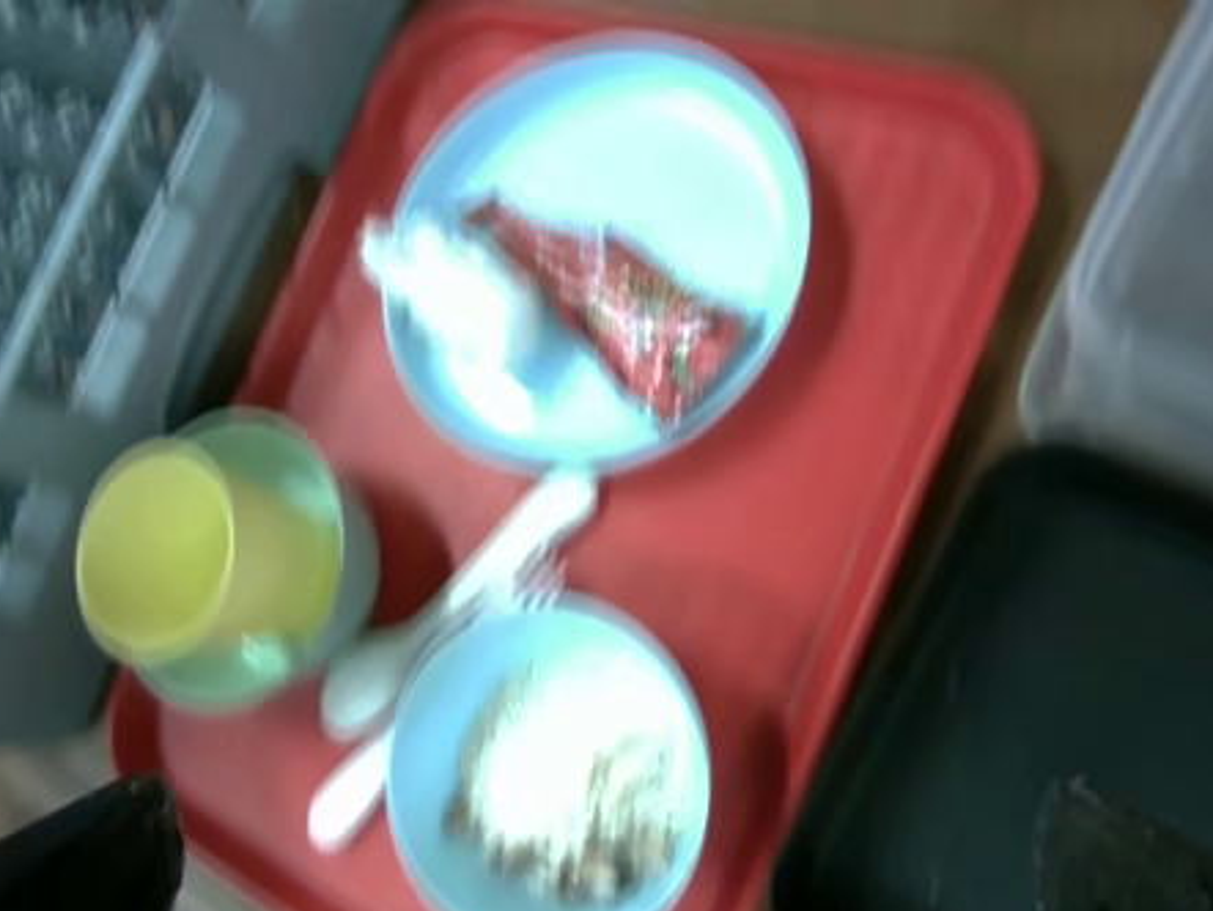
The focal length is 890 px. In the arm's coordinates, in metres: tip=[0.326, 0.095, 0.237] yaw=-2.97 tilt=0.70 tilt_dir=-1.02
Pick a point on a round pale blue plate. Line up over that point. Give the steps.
Round pale blue plate: pixel (629, 138)
Spot straight below the gripper: (802, 724)
Gap right in the image ~ -0.064 m
Gap up in the image ~ 0.241 m
Image right, in the arm's axes = (cos(yaw), sin(yaw)) = (cos(-2.97), sin(-2.97)) = (-0.985, -0.171)
Image up, in the arm's axes = (-sin(yaw), cos(yaw)) = (0.171, -0.985)
Move = gap right * image right + gap up * image up = -0.064 * (-0.985, -0.171) + 0.241 * (0.171, -0.985) = (0.104, -0.226) m
Goal = tip + move = (0.326, 0.095) + (0.104, -0.226) = (0.430, -0.131) m
Distance to move = sqrt(0.104**2 + (-0.226)**2) = 0.249 m
Lined up before moving (within 0.02 m)? 0.249 >= 0.02, so no
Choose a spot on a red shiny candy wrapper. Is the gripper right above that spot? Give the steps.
Red shiny candy wrapper: pixel (665, 338)
Spot straight below the gripper: (802, 724)
Gap right in the image ~ -0.048 m
Gap up in the image ~ 0.146 m
Image right, in the arm's axes = (cos(yaw), sin(yaw)) = (cos(-2.97), sin(-2.97)) = (-0.985, -0.171)
Image up, in the arm's axes = (-sin(yaw), cos(yaw)) = (0.171, -0.985)
Move = gap right * image right + gap up * image up = -0.048 * (-0.985, -0.171) + 0.146 * (0.171, -0.985) = (0.072, -0.136) m
Goal = tip + move = (0.326, 0.095) + (0.072, -0.136) = (0.398, -0.041) m
Distance to move = sqrt(0.072**2 + (-0.136)**2) = 0.154 m
Lined up (within 0.02 m)? 0.154 >= 0.02, so no
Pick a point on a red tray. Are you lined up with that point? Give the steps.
Red tray: pixel (739, 547)
Spot straight below the gripper: (802, 724)
Gap right in the image ~ -0.022 m
Gap up in the image ~ 0.065 m
Image right, in the arm's axes = (cos(yaw), sin(yaw)) = (cos(-2.97), sin(-2.97)) = (-0.985, -0.171)
Image up, in the arm's axes = (-sin(yaw), cos(yaw)) = (0.171, -0.985)
Move = gap right * image right + gap up * image up = -0.022 * (-0.985, -0.171) + 0.065 * (0.171, -0.985) = (0.033, -0.060) m
Goal = tip + move = (0.326, 0.095) + (0.033, -0.060) = (0.359, 0.035) m
Distance to move = sqrt(0.033**2 + (-0.060)**2) = 0.068 m
Lined up (within 0.02 m)? 0.068 >= 0.02, so no
